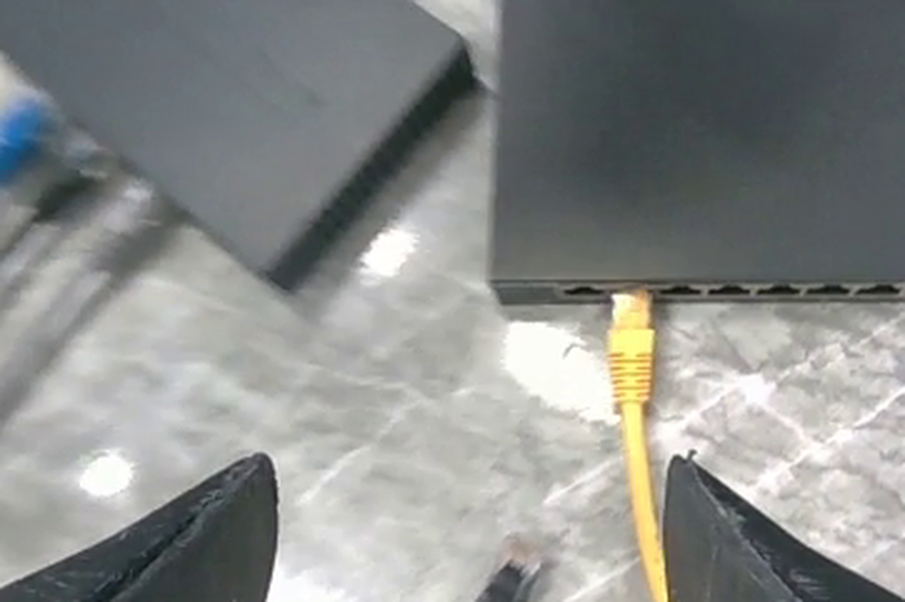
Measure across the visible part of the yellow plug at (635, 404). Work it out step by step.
Physical size ≈ 8.8 cm
Edge pixels: (629, 293), (646, 585)
Apparent size = sqrt((646 - 629)^2 + (585 - 293)^2) = 292 px
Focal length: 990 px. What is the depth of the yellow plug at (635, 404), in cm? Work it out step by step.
Distance = focal length * physical size / apparent size = 990 * 8.8 / 292 = 29.8 cm
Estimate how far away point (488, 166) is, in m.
0.330
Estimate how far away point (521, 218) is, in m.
0.297
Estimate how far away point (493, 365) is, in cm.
31.5
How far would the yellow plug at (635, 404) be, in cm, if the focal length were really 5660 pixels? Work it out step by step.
Distance = focal length * physical size / apparent size = 5660 * 8.8 / 292 = 170.6 cm
